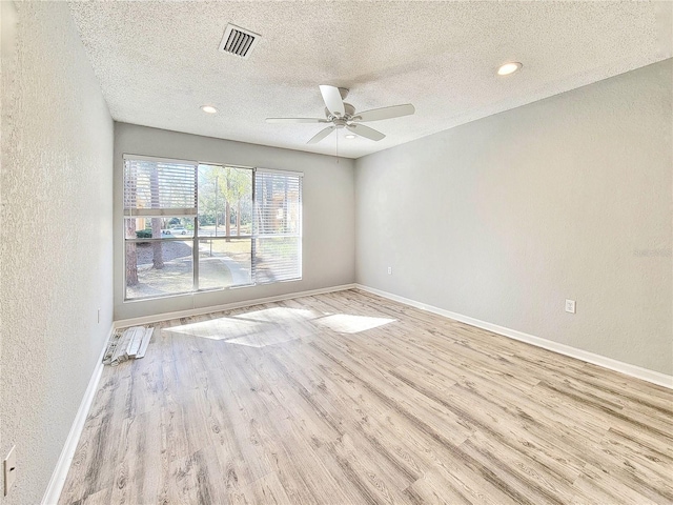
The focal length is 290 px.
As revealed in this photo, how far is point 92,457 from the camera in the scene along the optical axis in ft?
5.29

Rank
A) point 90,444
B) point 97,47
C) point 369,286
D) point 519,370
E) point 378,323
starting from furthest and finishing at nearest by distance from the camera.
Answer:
point 369,286, point 378,323, point 519,370, point 97,47, point 90,444

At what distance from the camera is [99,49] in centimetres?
209

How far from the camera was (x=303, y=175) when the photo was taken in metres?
5.04

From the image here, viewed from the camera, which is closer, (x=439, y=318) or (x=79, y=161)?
(x=79, y=161)

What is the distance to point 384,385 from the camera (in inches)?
93.0

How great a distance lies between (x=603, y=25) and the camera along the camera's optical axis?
185cm

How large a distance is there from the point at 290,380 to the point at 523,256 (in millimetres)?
2762

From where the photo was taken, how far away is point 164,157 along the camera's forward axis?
385cm

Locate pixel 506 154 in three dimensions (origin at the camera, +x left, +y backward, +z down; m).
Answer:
(-1.95, -3.29, -1.13)

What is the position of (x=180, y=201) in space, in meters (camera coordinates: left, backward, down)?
(2.18, -4.00, -0.71)

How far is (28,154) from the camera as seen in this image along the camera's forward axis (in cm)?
116

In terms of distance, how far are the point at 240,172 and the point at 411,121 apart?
2.64m

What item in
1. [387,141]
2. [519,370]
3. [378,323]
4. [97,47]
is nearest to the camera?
[97,47]

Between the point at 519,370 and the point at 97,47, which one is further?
the point at 519,370

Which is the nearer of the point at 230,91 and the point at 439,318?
the point at 230,91

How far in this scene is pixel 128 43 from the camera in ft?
6.65

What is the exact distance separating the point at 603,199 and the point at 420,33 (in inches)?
86.5

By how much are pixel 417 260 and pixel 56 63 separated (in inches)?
165

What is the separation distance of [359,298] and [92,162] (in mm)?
3948

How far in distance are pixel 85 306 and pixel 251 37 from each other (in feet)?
7.36

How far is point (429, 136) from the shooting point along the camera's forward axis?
418cm

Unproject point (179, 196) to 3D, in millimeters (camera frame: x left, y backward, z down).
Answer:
(2185, -3986, -782)
